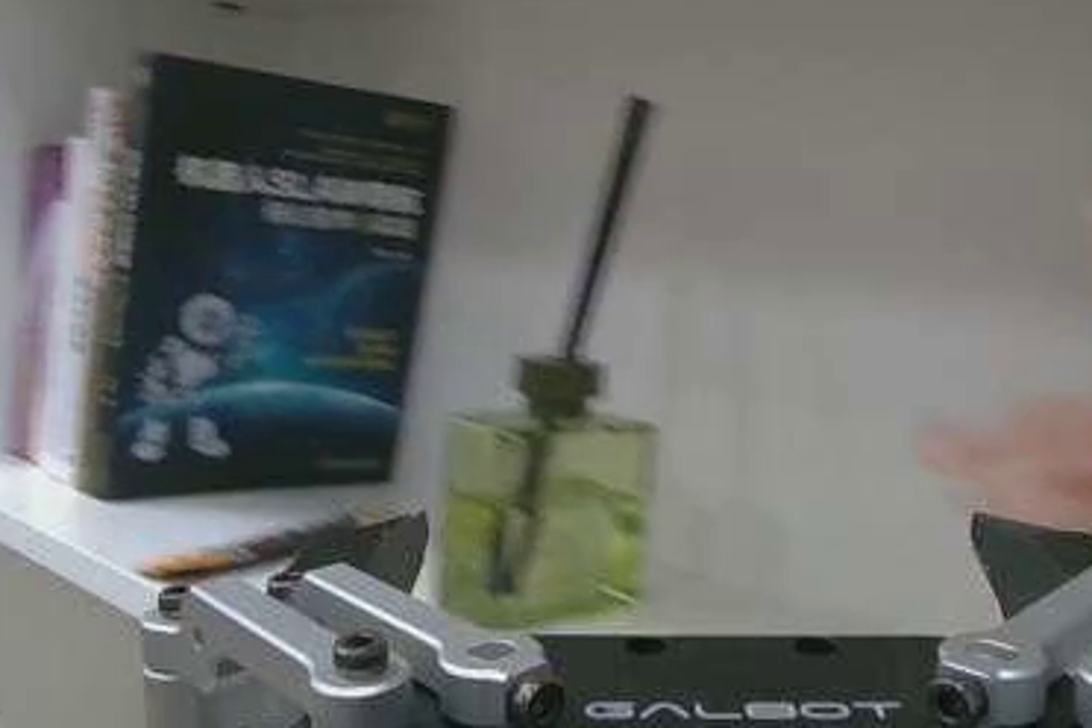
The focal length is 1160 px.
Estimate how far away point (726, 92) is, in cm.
62.1
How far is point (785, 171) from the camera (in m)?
0.59
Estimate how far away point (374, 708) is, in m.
0.12
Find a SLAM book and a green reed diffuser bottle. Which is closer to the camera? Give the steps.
SLAM book: pixel (271, 204), depth ≈ 69.8 cm
Green reed diffuser bottle: pixel (553, 477), depth ≈ 50.7 cm
Compare the depths: 50.7 < 69.8
Closer: green reed diffuser bottle
